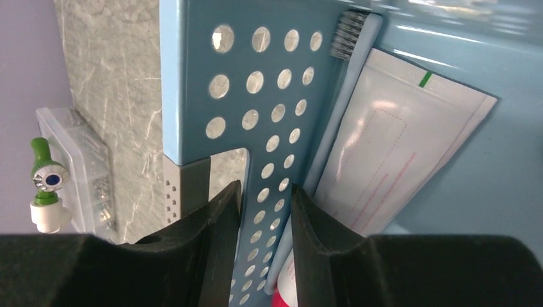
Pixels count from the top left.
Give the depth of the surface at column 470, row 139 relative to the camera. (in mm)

~107 mm.

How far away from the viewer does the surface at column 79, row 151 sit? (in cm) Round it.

~36 cm.

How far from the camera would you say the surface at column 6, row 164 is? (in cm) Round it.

~46 cm.

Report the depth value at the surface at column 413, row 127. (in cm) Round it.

~11 cm.

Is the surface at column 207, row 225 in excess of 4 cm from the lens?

Yes.

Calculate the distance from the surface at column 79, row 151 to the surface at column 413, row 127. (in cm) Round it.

~40 cm.

